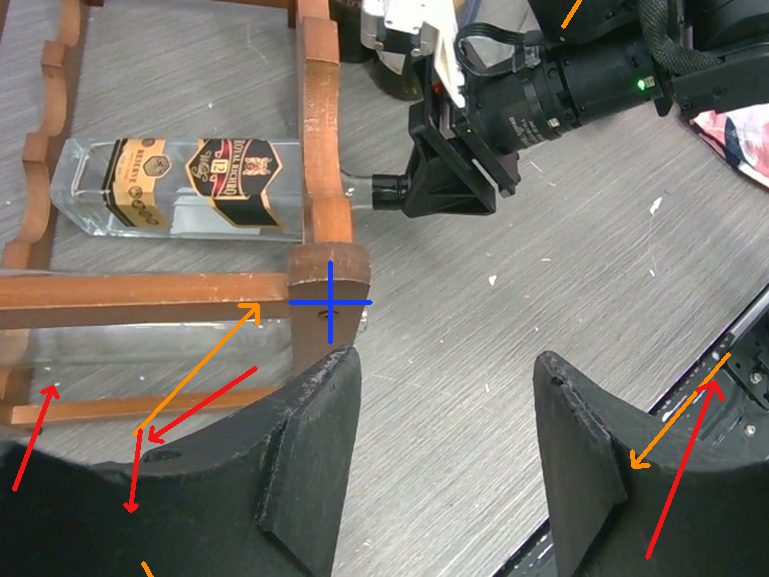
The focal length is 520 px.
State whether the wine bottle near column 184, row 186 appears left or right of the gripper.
left
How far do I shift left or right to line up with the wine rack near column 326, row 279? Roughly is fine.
left: 4 cm
